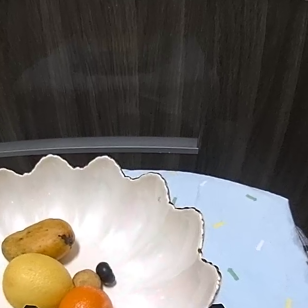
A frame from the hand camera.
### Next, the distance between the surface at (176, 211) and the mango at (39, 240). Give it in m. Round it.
0.13 m

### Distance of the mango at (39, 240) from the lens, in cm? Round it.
25 cm

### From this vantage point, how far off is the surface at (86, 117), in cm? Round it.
57 cm

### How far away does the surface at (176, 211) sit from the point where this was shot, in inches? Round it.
10 in

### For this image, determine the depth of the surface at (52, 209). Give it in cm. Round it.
31 cm

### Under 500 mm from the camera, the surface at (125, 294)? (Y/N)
Y

